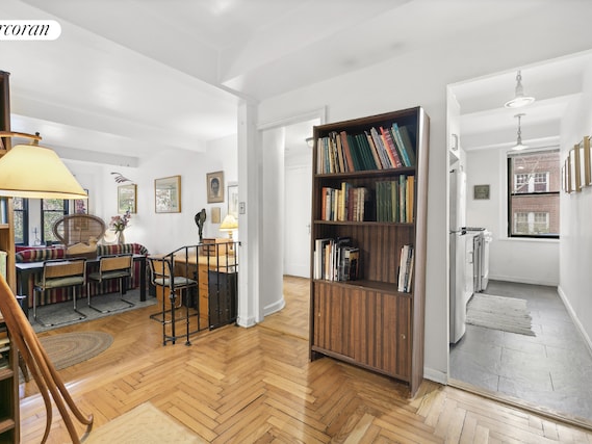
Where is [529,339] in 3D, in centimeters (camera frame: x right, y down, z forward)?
(232, 118, 312)

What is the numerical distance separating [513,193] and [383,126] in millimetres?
4814

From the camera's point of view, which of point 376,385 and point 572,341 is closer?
point 376,385

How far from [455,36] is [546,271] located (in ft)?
16.6

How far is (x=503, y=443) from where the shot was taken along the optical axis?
1.70 m

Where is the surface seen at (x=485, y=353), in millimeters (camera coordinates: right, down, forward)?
(1722, 1200, 2826)

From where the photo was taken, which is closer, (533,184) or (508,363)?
(508,363)

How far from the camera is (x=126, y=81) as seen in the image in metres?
3.03

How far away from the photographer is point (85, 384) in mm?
2146

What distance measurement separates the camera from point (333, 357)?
247 centimetres

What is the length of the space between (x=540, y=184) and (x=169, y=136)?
667 centimetres

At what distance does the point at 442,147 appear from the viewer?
2.29m

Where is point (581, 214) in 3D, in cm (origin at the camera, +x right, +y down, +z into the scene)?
(302, -8, 334)

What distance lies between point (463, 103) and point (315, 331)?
11.2 ft

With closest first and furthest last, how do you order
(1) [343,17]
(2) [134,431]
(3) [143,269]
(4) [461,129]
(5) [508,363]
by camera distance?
(2) [134,431]
(1) [343,17]
(5) [508,363]
(3) [143,269]
(4) [461,129]

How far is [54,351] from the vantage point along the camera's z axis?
106 inches

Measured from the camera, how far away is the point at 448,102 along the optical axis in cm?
231

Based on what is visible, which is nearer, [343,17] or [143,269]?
[343,17]

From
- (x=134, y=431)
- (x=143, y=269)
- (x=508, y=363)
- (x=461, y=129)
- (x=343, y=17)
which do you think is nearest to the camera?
(x=134, y=431)

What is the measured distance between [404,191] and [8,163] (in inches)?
86.2

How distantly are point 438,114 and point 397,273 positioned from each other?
4.09ft

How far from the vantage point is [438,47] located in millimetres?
2274

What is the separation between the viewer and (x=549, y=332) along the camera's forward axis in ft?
10.9
